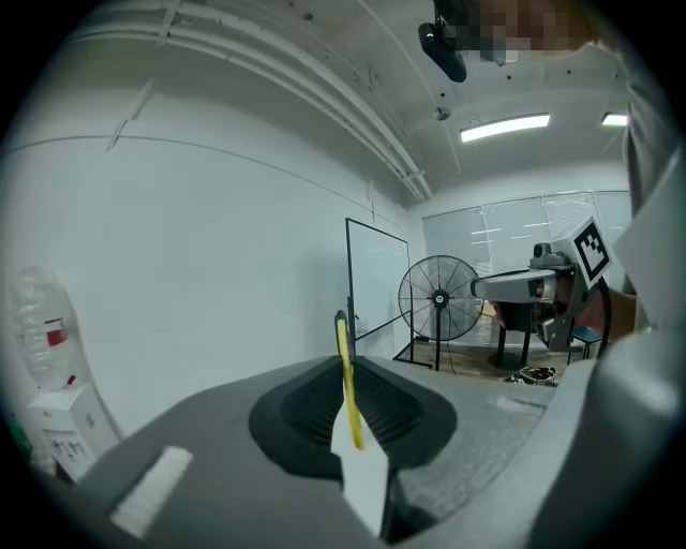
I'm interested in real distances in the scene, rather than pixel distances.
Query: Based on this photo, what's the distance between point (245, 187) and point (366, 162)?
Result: Roughly 1.823 meters in a straight line.
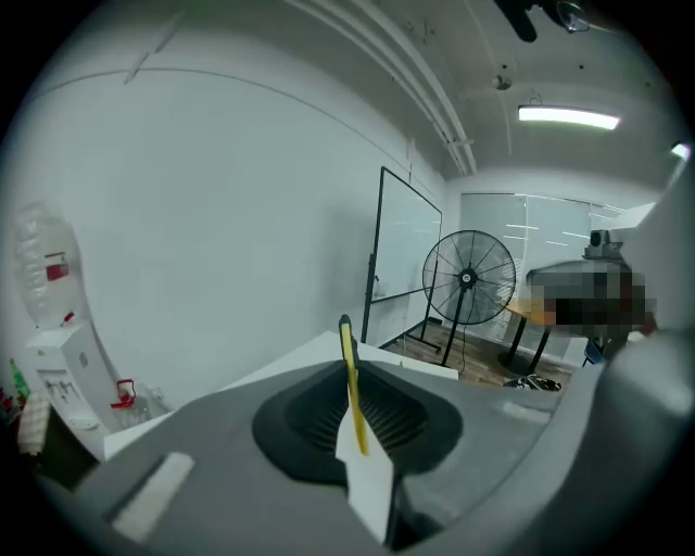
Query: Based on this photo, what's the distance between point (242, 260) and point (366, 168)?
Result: Roughly 1.159 meters in a straight line.
